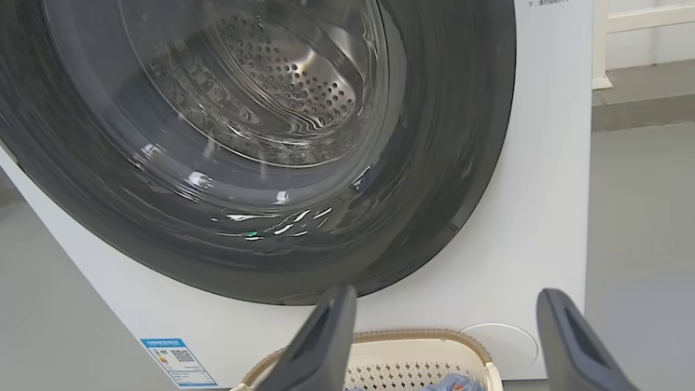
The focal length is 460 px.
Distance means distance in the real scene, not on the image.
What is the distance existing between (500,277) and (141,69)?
391mm

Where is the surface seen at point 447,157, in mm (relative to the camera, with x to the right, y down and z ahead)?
(76, -29, 346)

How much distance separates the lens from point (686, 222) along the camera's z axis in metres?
0.69

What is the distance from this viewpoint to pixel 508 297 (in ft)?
1.49

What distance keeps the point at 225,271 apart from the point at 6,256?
1.10 meters

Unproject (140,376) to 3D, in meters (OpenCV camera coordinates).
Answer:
(-0.320, 0.285, 0.763)

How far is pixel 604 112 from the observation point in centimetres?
100.2

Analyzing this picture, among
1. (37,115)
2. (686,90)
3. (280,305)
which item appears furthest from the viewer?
(686,90)

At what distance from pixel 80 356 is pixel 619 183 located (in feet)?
3.40

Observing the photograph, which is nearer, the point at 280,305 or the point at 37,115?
the point at 37,115

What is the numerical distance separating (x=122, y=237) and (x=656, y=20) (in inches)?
44.12

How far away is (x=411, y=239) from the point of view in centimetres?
38.9

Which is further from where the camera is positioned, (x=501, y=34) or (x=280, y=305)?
(x=280, y=305)

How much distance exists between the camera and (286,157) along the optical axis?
0.48 m

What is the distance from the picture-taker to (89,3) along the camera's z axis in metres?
0.42

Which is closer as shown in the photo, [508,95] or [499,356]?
[508,95]

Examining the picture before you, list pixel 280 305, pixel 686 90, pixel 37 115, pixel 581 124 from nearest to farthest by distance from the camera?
pixel 581 124, pixel 37 115, pixel 280 305, pixel 686 90

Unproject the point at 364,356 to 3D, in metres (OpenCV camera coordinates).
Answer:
(0.019, 0.185, 0.523)

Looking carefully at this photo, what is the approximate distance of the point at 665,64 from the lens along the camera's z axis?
110.8 cm

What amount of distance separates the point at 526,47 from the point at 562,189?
127 mm

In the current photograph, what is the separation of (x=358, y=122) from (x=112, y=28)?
0.22m

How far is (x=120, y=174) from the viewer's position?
1.545ft

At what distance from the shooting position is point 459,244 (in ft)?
1.42
